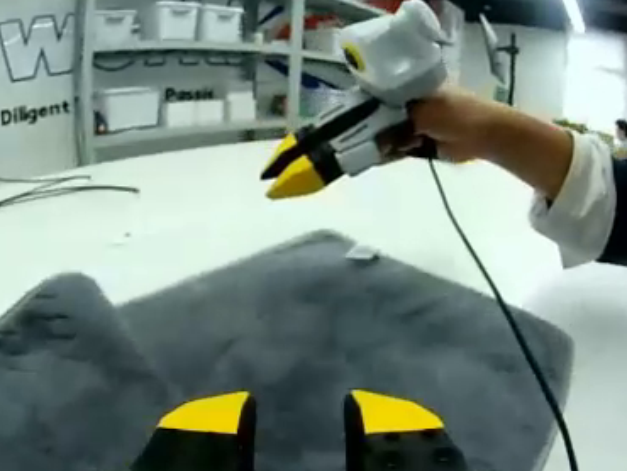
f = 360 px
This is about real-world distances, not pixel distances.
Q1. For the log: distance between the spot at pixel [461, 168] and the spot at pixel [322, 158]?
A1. roughly 2.9ft

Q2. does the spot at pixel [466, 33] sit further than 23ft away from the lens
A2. nope

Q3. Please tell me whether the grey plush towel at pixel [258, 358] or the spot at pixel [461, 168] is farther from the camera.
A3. the spot at pixel [461, 168]

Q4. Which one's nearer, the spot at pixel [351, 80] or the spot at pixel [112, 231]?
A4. the spot at pixel [112, 231]

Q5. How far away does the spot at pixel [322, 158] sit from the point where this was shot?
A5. roughly 1.0ft

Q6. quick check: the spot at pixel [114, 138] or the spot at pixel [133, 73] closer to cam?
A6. the spot at pixel [114, 138]

